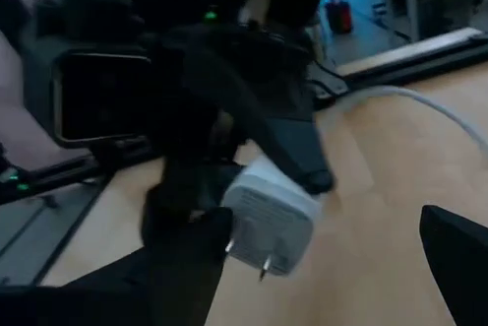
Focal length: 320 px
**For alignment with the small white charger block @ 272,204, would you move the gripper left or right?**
left

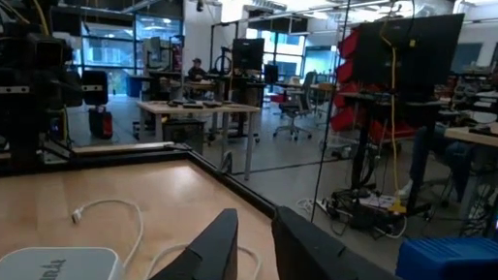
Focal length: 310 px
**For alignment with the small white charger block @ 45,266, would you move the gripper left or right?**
left

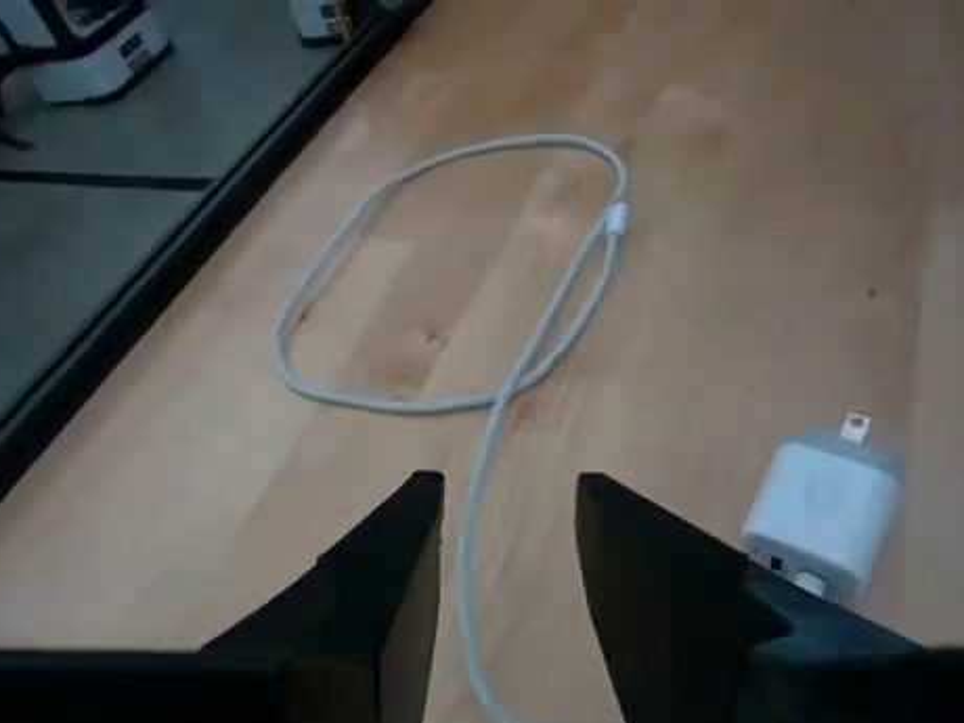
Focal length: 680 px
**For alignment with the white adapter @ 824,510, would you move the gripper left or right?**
right

